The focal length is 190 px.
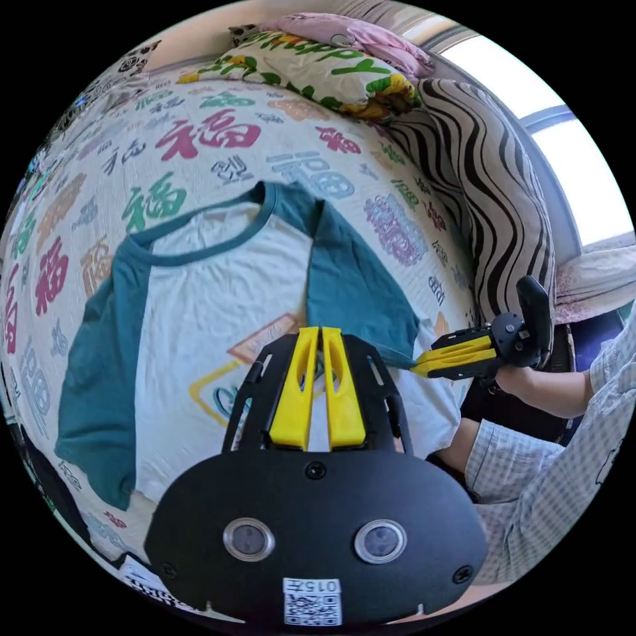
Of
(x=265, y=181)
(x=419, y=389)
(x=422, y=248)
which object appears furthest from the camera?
(x=422, y=248)

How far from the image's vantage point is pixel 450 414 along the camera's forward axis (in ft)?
1.05

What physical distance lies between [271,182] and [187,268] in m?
0.16

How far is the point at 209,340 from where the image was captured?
17.2 centimetres

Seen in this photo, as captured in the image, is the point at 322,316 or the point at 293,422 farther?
the point at 322,316

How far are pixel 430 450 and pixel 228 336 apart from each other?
0.43m

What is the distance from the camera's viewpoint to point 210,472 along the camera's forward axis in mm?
41

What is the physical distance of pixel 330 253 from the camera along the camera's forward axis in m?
0.23

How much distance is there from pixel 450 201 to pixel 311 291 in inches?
25.06

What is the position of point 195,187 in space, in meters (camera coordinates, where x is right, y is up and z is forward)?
(-0.167, 0.183, 0.174)

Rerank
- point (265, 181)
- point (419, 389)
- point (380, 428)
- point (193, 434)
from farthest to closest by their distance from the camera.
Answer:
point (419, 389), point (265, 181), point (193, 434), point (380, 428)

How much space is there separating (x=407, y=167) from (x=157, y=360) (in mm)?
747

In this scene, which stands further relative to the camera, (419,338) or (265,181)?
(419,338)

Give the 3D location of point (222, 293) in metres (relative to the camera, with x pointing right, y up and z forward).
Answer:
(-0.105, 0.034, 0.182)

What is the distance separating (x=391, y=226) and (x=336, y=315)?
22.7cm

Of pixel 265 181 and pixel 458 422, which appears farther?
pixel 458 422

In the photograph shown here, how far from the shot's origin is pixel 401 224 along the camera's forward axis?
1.080ft

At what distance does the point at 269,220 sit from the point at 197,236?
9.1cm

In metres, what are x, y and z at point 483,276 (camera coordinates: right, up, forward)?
(0.431, 0.127, 0.371)

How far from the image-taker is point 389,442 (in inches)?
2.24

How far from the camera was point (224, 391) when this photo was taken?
17.2 cm

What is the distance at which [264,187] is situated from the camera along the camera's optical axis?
202mm

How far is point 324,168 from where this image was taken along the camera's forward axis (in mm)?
268
